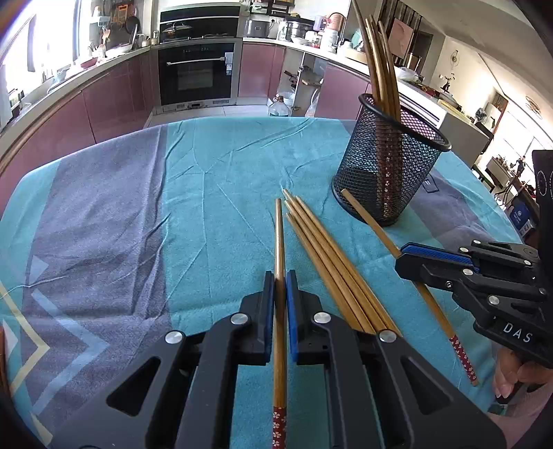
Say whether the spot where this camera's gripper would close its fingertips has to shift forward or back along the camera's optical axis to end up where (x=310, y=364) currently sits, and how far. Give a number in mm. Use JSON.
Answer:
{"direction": "back", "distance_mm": 65}

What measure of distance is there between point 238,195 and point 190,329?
0.114m

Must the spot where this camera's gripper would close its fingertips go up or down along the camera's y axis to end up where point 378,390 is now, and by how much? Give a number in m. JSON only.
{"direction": "down", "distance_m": 0.022}

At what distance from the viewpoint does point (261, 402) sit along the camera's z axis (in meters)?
0.085

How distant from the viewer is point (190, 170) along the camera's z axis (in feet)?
0.620

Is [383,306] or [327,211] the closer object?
[383,306]

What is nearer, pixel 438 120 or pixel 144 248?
pixel 144 248

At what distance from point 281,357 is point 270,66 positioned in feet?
7.668

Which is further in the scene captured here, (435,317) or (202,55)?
(202,55)

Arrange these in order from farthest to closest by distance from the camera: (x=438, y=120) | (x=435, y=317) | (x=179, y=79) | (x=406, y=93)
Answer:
(x=179, y=79) > (x=406, y=93) > (x=438, y=120) > (x=435, y=317)

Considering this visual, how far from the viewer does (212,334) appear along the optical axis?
68 mm

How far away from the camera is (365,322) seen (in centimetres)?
11.5

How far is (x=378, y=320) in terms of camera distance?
11.6 cm

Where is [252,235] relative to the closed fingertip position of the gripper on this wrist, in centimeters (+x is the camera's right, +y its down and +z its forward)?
(-1.9, -2.6, 2.5)

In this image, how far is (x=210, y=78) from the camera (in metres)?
1.677

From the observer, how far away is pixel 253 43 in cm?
148.2

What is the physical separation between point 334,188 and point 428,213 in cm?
12.8

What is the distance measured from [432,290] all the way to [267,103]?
2.380 meters

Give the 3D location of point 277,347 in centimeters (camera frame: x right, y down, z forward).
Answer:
(-0.1, 6.7, 10.0)

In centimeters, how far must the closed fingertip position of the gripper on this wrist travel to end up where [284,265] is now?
0.9

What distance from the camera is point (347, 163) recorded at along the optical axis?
0.177m

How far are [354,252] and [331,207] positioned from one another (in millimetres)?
48

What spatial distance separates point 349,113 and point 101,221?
110.8 centimetres

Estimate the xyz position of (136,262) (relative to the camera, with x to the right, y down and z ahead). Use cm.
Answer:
(-9.9, 2.8, 12.3)

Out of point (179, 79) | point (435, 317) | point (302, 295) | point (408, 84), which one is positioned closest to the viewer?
point (302, 295)

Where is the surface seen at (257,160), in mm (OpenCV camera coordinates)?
(-22, -65, 214)

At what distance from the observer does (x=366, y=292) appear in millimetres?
131
